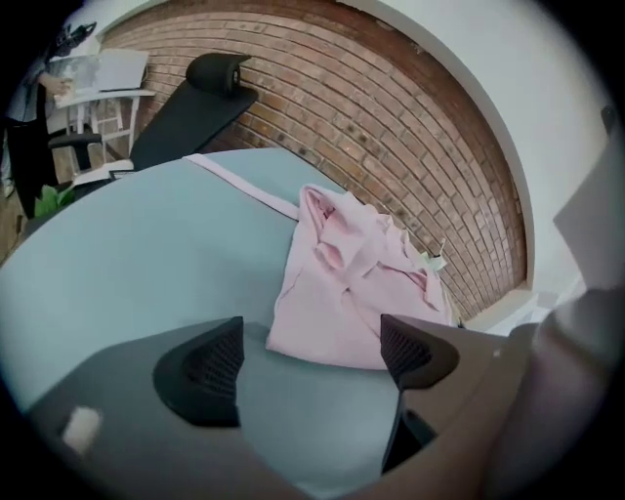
Please tell me the depth of the surface at (340, 136) as seen from the camera. In centimeters, please. Just the number.
Answer:
48.0
Depth reading at the surface at (404, 157)? In centimeters, please. Just the number.
Answer:
47.1
Distance of the surface at (411, 164) from the lens? In centimeters, please. Just the number.
Answer:
47.9
camera to the surface at (375, 161) distance pls
In centimeters, please. Just the number.
Answer:
50.8
Can you tell me whether the surface at (285, 128) or the surface at (235, 234) is closer to the camera?
Answer:
surface at (235, 234)
The surface at (418, 192) — depth? In centimeters, please. Just the number.
Answer:
53.3
